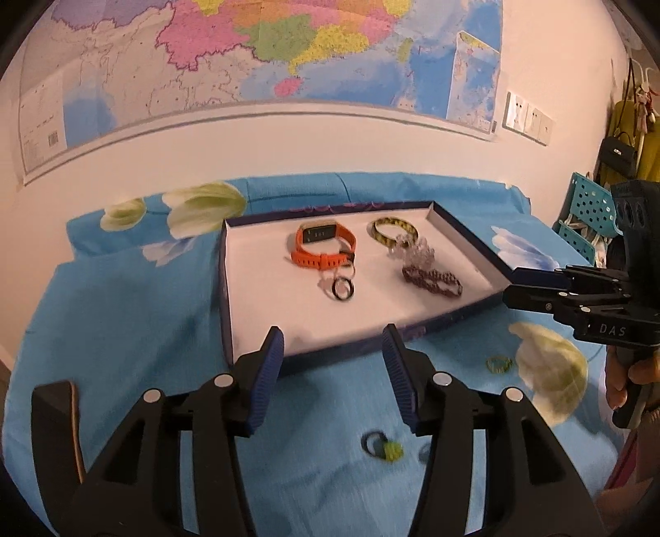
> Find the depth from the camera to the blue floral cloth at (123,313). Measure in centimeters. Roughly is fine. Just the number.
18
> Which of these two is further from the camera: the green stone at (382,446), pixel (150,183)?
pixel (150,183)
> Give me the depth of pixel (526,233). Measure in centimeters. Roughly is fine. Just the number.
39
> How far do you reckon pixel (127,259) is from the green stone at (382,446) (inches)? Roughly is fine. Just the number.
13
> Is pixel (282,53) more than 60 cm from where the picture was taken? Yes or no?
no
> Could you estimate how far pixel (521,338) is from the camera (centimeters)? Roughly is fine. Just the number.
20
